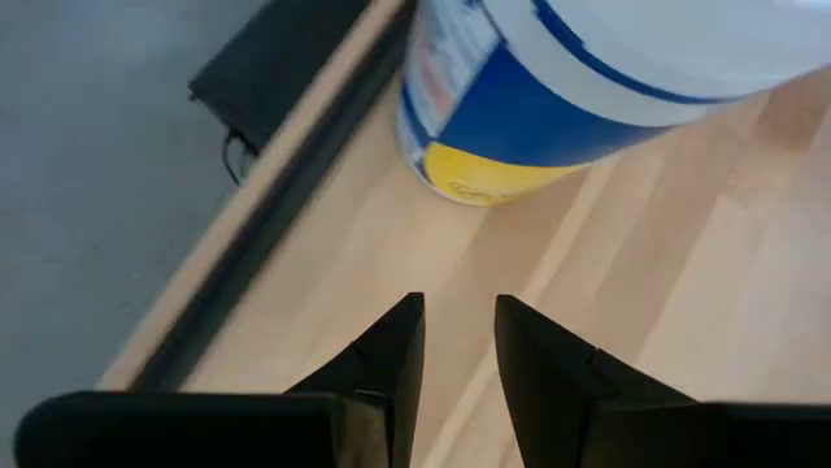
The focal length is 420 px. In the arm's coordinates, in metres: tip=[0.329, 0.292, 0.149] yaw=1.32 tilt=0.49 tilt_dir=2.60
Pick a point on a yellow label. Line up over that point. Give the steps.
Yellow label: at (481, 181)
Where the gripper would land: (398, 299)
Error right in the picture ≈ 0.033 m
Error up in the picture ≈ 0.059 m
Picture right, in the arm's axes = (cos(yaw), sin(yaw)) = (cos(1.32), sin(1.32)) = (0.248, 0.969)
Picture up, in the arm's axes = (-sin(yaw), cos(yaw)) = (-0.969, 0.248)
Move = error right × picture right + error up × picture up = 0.033 × (0.248, 0.969) + 0.059 × (-0.969, 0.248) = (-0.049, 0.047) m
Goal = tip + move = (0.329, 0.292) + (-0.049, 0.047) = (0.280, 0.339) m
Distance to move = √((-0.049)² + 0.047²) = 0.068 m
Lined up before the move (within 0.02 m)? 0.068 ≥ 0.02, so no
